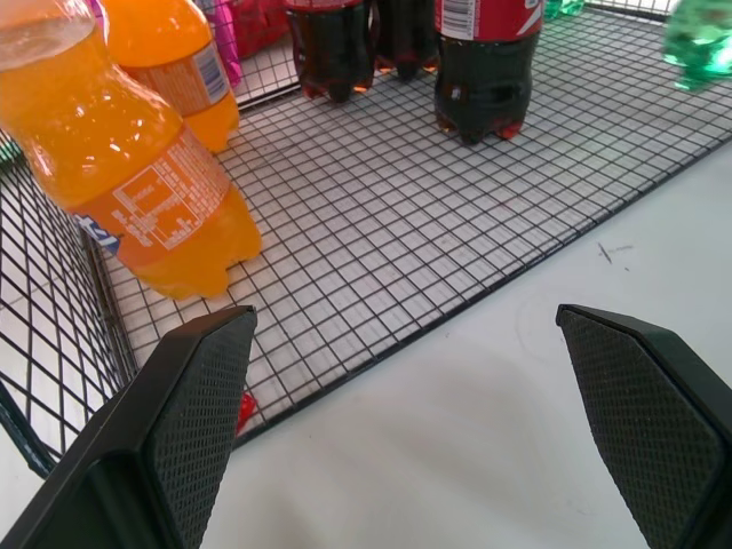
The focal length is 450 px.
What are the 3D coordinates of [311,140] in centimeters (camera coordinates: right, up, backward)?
(-3.8, 9.7, -32.2)

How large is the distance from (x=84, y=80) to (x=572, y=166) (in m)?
0.251

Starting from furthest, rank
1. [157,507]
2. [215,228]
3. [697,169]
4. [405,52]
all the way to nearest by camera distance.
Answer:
[405,52] > [697,169] > [215,228] > [157,507]

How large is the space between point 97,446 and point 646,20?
20.52 inches

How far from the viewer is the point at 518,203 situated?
0.824ft

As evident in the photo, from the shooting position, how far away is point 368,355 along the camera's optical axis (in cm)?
19.3

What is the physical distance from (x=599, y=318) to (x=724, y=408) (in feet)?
0.098

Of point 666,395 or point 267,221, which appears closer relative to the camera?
point 666,395

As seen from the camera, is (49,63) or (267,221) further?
(267,221)

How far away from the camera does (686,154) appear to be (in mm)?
265

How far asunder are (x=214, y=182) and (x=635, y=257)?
19.9cm

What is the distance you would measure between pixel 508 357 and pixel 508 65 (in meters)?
0.169

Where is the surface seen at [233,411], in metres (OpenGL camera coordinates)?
(-0.026, -0.027, -0.090)

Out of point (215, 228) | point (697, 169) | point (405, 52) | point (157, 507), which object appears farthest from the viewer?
point (405, 52)

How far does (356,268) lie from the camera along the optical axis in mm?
230

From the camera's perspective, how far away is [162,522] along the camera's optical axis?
0.203 ft

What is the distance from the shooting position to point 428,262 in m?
0.226

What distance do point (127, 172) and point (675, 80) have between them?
371 mm

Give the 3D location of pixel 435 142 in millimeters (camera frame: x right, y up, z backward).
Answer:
(47, 90, -304)

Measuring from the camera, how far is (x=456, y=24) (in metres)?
0.246

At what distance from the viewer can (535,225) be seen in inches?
9.30

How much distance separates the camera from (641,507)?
75 mm
